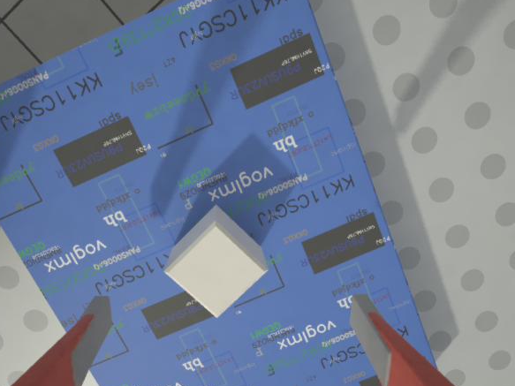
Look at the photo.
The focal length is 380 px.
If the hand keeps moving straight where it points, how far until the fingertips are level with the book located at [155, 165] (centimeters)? 3.4 centimeters
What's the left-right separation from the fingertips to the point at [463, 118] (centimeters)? Right: 11.7 centimeters
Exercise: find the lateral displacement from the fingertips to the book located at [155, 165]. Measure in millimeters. Left: 32 millimeters
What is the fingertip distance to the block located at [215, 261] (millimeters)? 19 millimeters
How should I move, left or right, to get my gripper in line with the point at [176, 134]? Left
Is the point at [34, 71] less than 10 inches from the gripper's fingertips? Yep
